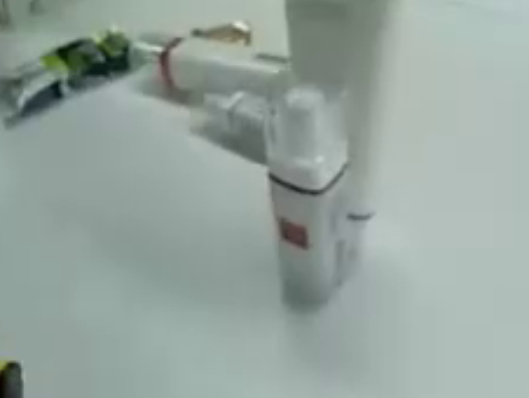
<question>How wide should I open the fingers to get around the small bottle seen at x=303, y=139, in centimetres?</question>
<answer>3.0 cm</answer>
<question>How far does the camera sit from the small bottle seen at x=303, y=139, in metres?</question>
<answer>0.191 m</answer>
